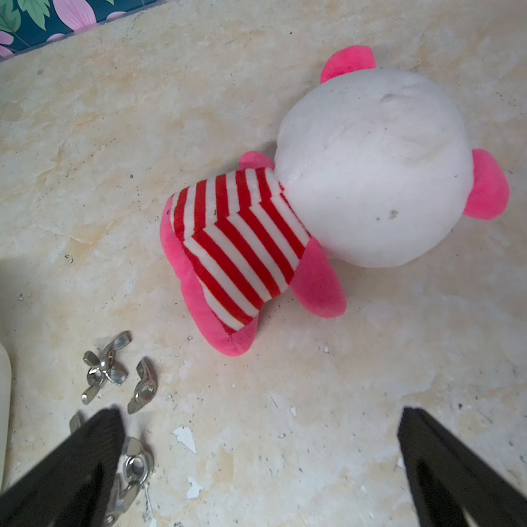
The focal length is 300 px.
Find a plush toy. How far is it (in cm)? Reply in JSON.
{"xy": [372, 187], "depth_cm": 14.6}
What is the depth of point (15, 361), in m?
0.251
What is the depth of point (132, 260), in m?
0.250
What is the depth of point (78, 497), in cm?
8.7
